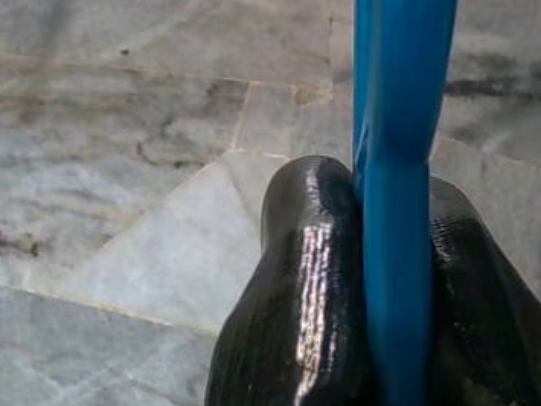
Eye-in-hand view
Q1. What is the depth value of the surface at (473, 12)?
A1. 72.6 cm

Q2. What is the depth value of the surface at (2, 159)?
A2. 89.4 cm

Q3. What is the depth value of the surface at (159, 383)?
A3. 76.5 cm

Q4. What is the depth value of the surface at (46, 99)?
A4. 88.9 cm

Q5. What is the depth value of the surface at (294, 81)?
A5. 78.0 cm

